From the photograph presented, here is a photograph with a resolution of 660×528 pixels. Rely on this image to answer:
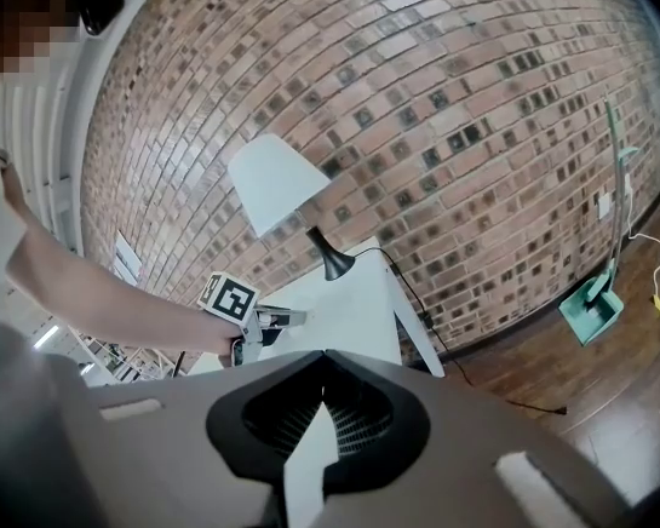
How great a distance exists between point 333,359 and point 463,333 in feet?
2.771

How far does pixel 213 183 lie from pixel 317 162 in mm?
377

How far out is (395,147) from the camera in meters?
0.413

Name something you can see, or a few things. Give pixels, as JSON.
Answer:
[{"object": "green dustpan", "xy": [589, 306]}]

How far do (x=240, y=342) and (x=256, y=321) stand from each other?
42 mm

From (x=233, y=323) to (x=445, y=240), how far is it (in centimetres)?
57.9

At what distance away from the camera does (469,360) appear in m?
0.710

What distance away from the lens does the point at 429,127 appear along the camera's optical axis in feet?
1.218

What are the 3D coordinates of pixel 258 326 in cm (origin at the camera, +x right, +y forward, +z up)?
(-11.5, 27.6, -10.2)

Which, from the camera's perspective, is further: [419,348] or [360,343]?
[419,348]

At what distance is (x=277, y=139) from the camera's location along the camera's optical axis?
335 mm

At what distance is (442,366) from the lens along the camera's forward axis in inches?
29.51

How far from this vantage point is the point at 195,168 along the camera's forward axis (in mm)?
517

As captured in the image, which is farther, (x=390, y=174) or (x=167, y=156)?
(x=167, y=156)

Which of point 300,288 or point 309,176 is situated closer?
point 309,176

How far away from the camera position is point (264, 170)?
1.049ft

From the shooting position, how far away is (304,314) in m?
0.375

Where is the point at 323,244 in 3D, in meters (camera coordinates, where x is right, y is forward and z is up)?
(-0.015, 0.458, 0.051)
